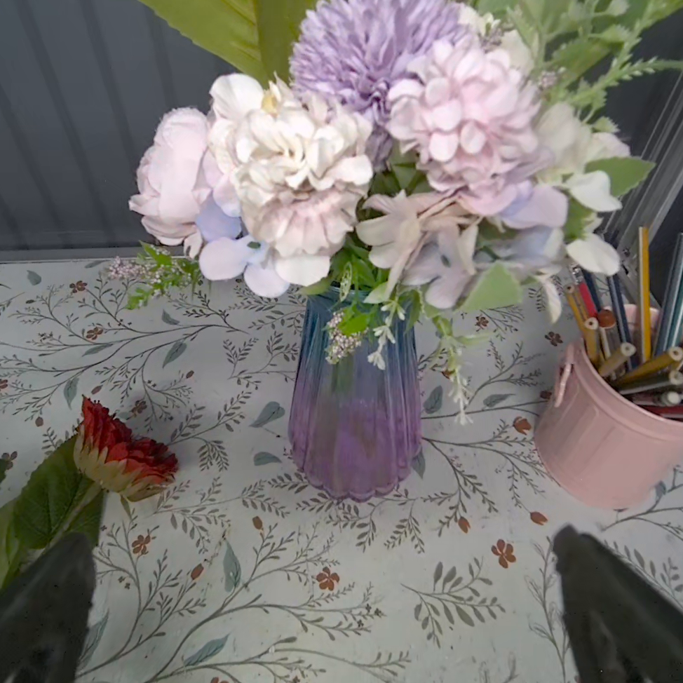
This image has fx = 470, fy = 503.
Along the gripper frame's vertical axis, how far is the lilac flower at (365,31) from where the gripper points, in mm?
Shift 89 millimeters up.
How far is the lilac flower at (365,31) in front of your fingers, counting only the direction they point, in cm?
10.5 centimeters more.
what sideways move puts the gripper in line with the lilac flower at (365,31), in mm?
Best guess: 14 millimeters right.
